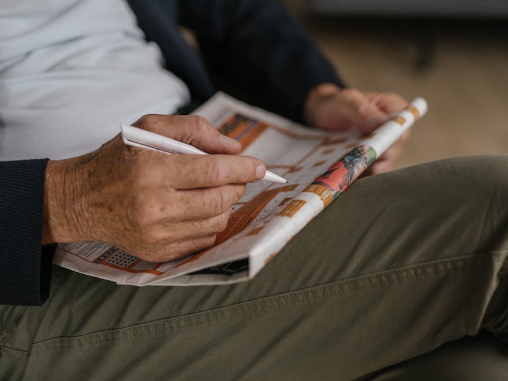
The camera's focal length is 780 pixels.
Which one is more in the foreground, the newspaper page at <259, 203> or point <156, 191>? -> Point <156, 191>.
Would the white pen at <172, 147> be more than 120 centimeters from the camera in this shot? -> No.
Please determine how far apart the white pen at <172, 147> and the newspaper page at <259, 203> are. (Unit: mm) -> 108 millimeters.
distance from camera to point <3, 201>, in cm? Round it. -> 60 centimeters.
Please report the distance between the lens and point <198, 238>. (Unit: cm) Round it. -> 61 centimeters.
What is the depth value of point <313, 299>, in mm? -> 625 millimeters.
